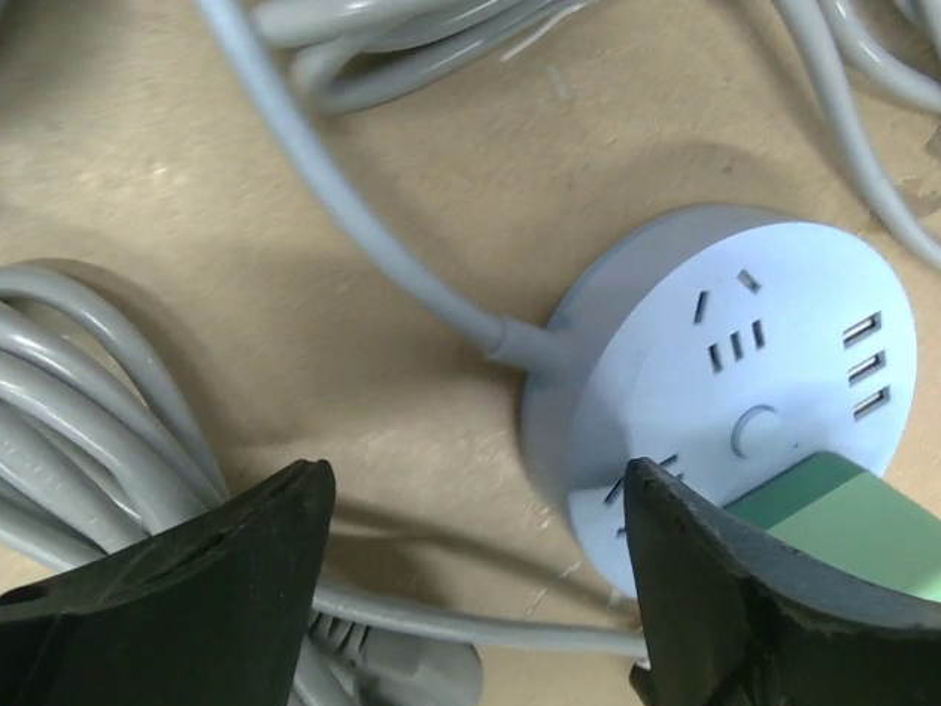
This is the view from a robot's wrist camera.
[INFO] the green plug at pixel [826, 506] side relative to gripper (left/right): right
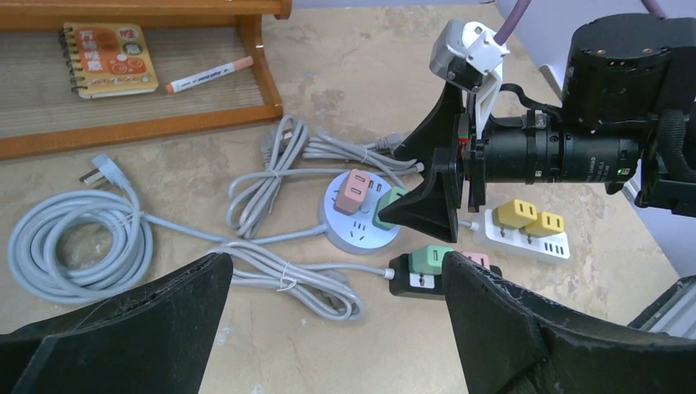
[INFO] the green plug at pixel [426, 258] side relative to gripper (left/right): right
